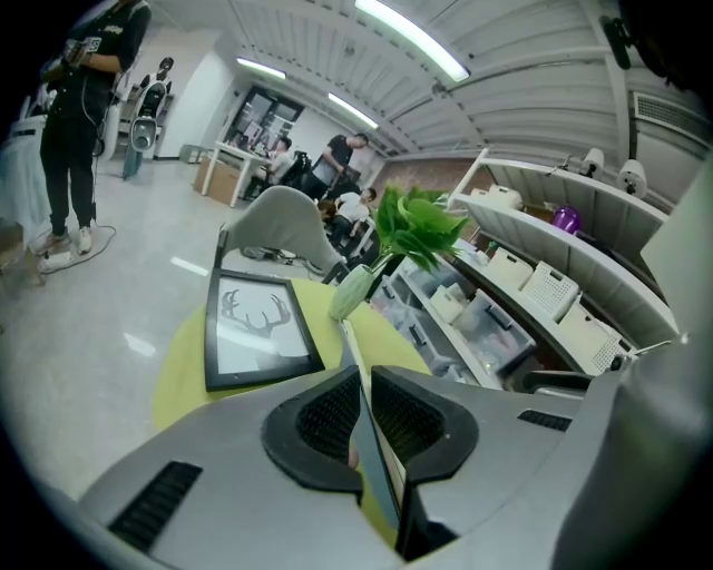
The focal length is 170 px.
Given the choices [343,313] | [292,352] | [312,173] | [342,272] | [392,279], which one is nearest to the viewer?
[292,352]

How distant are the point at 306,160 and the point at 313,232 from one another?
7.921 feet

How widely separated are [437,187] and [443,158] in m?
0.790

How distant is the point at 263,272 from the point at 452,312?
147.5cm

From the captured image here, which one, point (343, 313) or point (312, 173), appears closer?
point (343, 313)

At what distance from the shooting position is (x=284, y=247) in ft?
2.424

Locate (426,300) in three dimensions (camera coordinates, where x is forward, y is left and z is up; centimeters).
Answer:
(119.2, -48.5, -13.1)

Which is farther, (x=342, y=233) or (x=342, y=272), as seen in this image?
(x=342, y=233)

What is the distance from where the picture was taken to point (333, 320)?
0.347 meters

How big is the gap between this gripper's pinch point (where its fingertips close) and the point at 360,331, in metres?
0.265

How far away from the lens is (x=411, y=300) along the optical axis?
5.412 ft

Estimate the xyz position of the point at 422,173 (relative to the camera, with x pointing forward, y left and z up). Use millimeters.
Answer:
(2965, -1270, 2240)

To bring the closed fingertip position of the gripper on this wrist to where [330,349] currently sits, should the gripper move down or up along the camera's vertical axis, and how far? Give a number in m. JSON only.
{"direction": "down", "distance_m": 0.064}

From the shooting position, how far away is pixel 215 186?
1.696 m

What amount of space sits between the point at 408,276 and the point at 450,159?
266.7 cm

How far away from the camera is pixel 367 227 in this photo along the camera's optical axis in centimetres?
270.1

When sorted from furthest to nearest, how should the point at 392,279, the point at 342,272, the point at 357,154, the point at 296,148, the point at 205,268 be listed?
the point at 357,154
the point at 296,148
the point at 392,279
the point at 205,268
the point at 342,272

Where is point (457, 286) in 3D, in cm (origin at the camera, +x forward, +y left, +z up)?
(106.4, -66.6, -3.0)

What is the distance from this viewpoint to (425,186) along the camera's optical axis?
2766mm

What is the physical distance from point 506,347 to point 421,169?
3.618 meters

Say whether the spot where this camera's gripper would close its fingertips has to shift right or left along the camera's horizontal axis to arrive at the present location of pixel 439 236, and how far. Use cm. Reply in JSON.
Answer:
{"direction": "right", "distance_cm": 8.7}

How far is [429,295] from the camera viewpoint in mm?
1208

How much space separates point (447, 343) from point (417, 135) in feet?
13.804

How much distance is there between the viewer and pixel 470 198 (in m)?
1.131

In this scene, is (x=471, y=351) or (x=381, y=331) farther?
(x=471, y=351)

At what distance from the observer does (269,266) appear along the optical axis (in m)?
1.420

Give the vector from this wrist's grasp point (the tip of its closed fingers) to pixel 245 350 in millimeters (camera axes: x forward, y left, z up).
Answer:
(70, 154, -33)
